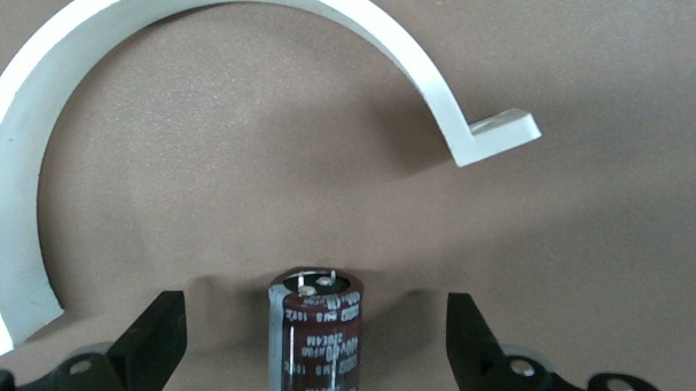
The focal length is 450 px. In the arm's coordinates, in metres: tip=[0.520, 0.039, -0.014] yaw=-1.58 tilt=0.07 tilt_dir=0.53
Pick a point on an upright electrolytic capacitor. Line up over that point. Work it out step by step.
Upright electrolytic capacitor: at (318, 351)
Spot straight below the gripper: (316, 317)
Offset right in the picture ≈ 0.004 m
Offset up in the picture ≈ 0.004 m
Picture right, in the arm's axes = (cos(yaw), sin(yaw)) = (cos(-1.58), sin(-1.58)) = (-0.009, -1.000)
Picture up, in the arm's axes = (-sin(yaw), cos(yaw)) = (1.000, -0.009)
Move = offset right × picture right + offset up × picture up = 0.004 × (-0.009, -1.000) + 0.004 × (1.000, -0.009) = (0.004, -0.004) m
New position = tip + move = (0.520, 0.039) + (0.004, -0.004) = (0.524, 0.035) m
Distance to move = √(0.004² + (-0.004)²) = 0.006 m
Lined up to begin with (within 0.02 m)? 0.006 < 0.02, so yes
